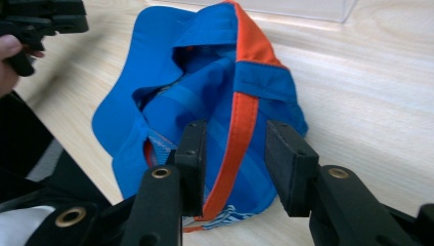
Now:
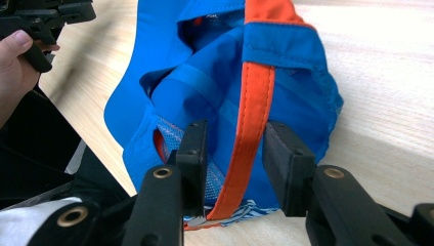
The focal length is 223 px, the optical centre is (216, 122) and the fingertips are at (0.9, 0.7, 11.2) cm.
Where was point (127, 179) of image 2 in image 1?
[110, 188]
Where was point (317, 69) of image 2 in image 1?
[290, 101]
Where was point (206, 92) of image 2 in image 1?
[195, 111]
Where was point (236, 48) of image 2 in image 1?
[224, 76]
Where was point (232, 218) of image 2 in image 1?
[214, 222]
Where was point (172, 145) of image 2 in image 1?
[162, 155]
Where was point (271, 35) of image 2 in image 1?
[256, 72]
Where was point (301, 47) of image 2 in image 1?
[278, 83]
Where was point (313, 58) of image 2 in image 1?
[287, 93]
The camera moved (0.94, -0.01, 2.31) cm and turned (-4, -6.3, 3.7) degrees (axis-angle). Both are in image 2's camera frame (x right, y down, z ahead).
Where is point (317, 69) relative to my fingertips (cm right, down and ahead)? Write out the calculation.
Match in image 1: (290, 101)
Lens distortion: small
Corrected for the turn = (290, 101) rotated by (4, 6.3, -3.7) degrees = (317, 78)
Disparity in y = 78 - 69 = 9 px, too small to triangulate
Depth ~ 10.3 cm
Right of the camera = (x - centre x) * depth / focal length = (317 - 216) * 10.3 / 223 = 4.7 cm
Down from the camera = (y - centre y) * depth / focal length = (69 - 122) * 10.3 / 223 = -2.4 cm
Offset = (right, down, depth) - fingertips = (4.7, -2.4, 10.3) - (0.9, 0.7, 11.2) = (3.8, -3.1, -0.9) cm
Would the fingertips close on that exact spot? no
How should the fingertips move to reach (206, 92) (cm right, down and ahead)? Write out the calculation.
Match in image 1: (195, 111)
Lens distortion: small
Corrected for the turn = (195, 111) rotated by (4, 6.3, -3.7) degrees = (218, 96)
Disparity in x = 218 - 206 = 12 px
Pixels from centre = 218 - 216 = 2 px
Depth = (focal length * move right - pixels from centre * move ahead) / disparity = (223 * 0.94 - 2 * 2.31) / 12 = (209.62 - 4.62) / 12 = 205 / 12 = 17.1 cm
Right of the camera = (x - centre x) * depth / focal length = (206 - 216) * 17.1 / 223 = -0.8 cm
Down from the camera = (y - centre y) * depth / focal length = (92 - 122) * 17.1 / 223 = -2.3 cm
Offset = (right, down, depth) - fingertips = (-0.8, -2.3, 17.1) - (0.9, 0.7, 11.2) = (-1.7, -3.0, 5.9) cm
Would the fingertips close on that exact spot? no
